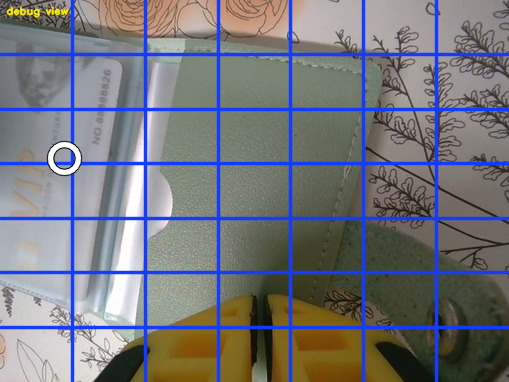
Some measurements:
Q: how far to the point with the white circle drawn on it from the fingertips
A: 86 mm
